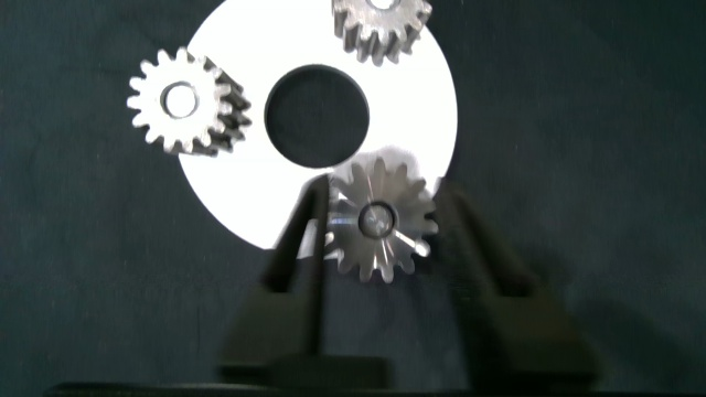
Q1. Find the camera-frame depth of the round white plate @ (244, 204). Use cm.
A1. 17.0

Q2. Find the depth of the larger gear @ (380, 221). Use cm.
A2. 12.6

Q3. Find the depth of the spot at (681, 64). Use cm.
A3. 18.8

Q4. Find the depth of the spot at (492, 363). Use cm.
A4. 7.4

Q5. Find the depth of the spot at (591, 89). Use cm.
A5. 18.6

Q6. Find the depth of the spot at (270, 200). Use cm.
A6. 17.0

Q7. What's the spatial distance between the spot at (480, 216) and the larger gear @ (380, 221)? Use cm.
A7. 3.6

